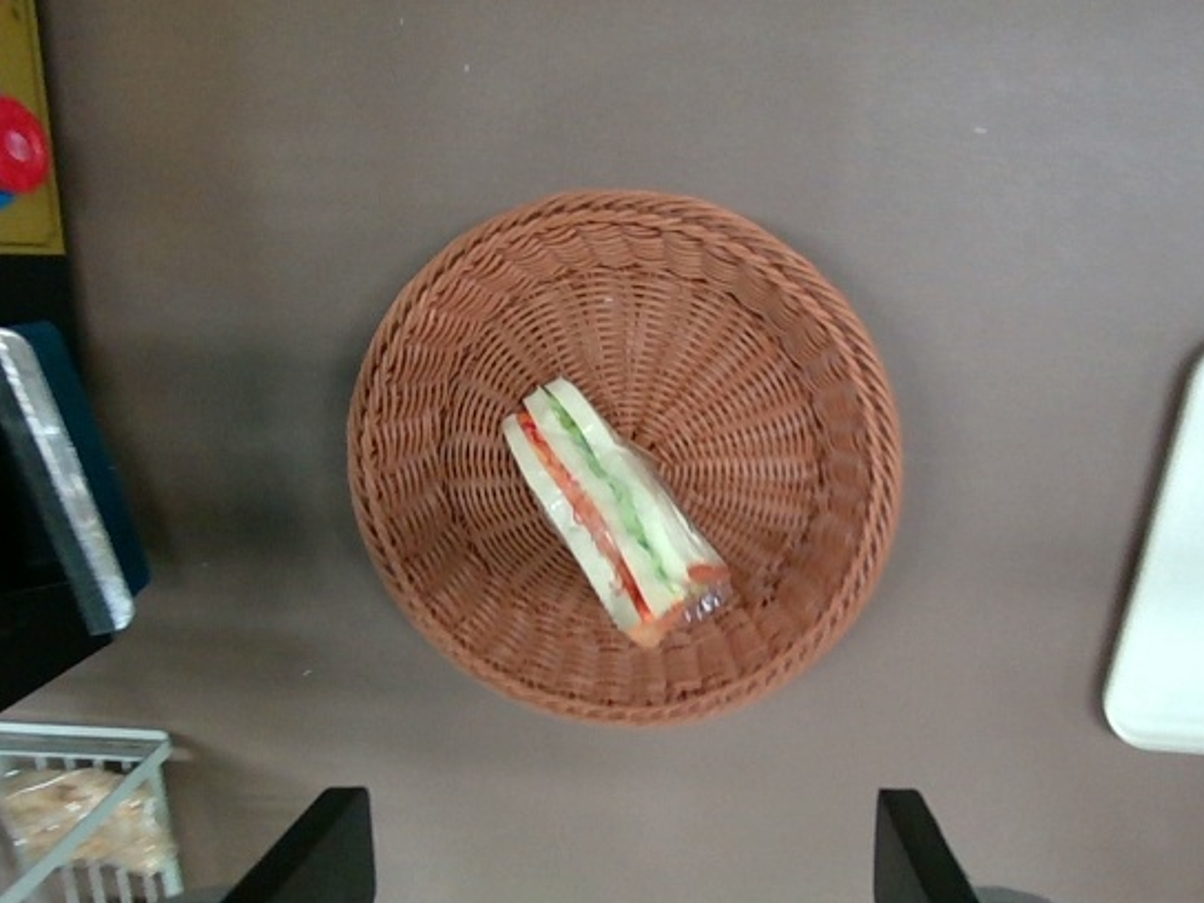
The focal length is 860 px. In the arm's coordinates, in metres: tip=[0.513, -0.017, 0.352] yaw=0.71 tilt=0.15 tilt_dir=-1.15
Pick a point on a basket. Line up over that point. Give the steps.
Basket: pixel (625, 452)
Spot straight below the gripper: (693, 436)
Gap right in the image: about -0.033 m
Gap up in the image: about 0.001 m
Image right, in the arm's axes = (cos(yaw), sin(yaw)) = (cos(0.71), sin(0.71)) = (0.758, 0.652)
Image up, in the arm's axes = (-sin(yaw), cos(yaw)) = (-0.652, 0.758)
Move = gap right * image right + gap up * image up = -0.033 * (0.758, 0.652) + 0.001 * (-0.652, 0.758) = (-0.026, -0.021) m
Target = tip + move = (0.513, -0.017) + (-0.026, -0.021) = (0.487, -0.038) m
Length of the move = sqrt((-0.026)^2 + (-0.021)^2) = 0.033 m
Lined up already (within 0.02 m)? 0.033 >= 0.02, so no
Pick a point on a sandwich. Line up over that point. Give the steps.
Sandwich: pixel (614, 519)
Spot straight below the gripper: (693, 436)
Gap right in the image: about -0.036 m
Gap up in the image: about -0.024 m
Image right, in the arm's axes = (cos(yaw), sin(yaw)) = (cos(0.71), sin(0.71)) = (0.758, 0.652)
Image up, in the arm's axes = (-sin(yaw), cos(yaw)) = (-0.652, 0.758)
Move = gap right * image right + gap up * image up = -0.036 * (0.758, 0.652) + (-0.024) * (-0.652, 0.758) = (-0.012, -0.042) m
Target = tip + move = (0.513, -0.017) + (-0.012, -0.042) = (0.501, -0.059) m
Length of the move = sqrt((-0.012)^2 + (-0.042)^2) = 0.044 m
Lined up already (within 0.02 m)? 0.044 >= 0.02, so no
